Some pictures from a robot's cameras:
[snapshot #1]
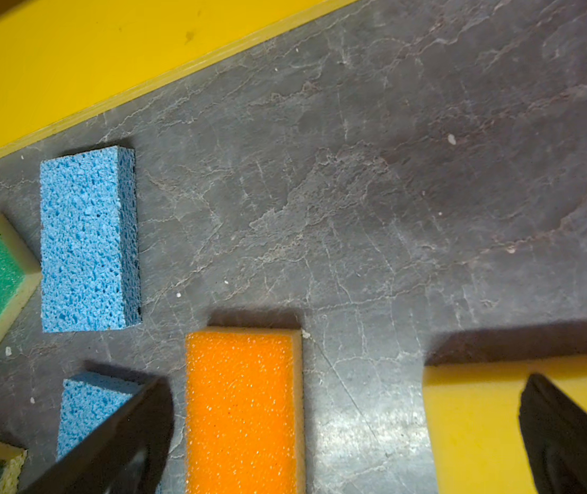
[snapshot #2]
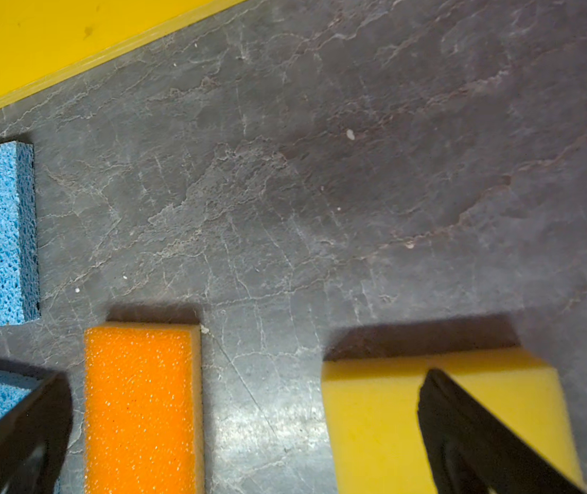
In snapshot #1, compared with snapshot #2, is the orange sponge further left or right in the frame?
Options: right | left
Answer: right
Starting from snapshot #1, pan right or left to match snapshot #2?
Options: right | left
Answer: right
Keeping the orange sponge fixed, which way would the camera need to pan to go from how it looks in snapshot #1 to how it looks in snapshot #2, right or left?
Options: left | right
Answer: right
